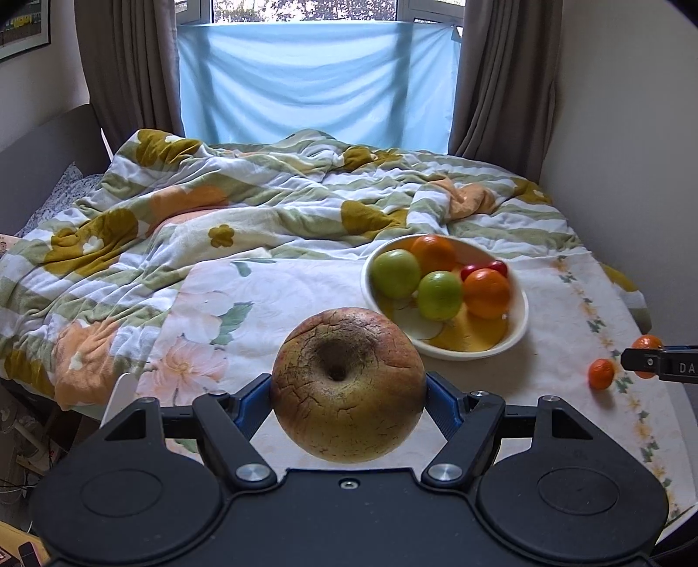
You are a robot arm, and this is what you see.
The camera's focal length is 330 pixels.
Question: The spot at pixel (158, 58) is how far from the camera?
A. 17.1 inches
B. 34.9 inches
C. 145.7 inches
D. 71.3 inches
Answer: B.

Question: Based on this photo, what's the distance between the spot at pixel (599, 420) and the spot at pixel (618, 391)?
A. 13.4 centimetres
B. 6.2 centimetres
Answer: B.

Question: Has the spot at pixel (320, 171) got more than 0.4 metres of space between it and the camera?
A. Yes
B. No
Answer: A.

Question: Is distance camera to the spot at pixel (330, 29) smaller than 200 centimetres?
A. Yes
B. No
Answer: A.

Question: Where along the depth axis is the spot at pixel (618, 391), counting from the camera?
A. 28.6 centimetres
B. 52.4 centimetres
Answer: A.

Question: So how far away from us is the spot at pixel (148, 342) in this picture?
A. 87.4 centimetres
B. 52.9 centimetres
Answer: B.

